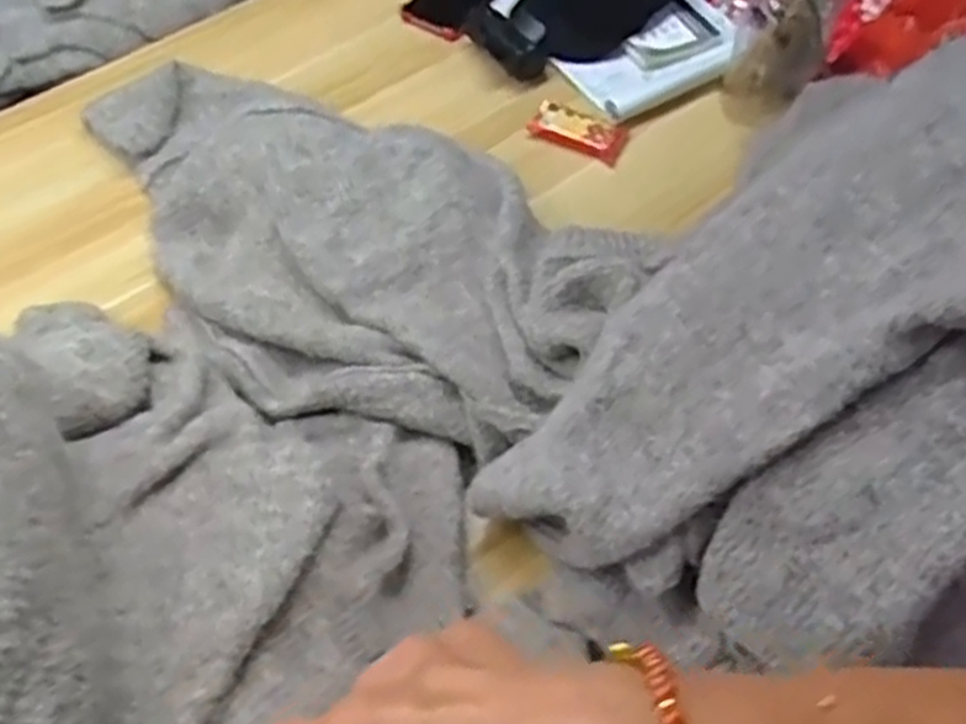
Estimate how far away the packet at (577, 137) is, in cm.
91.7
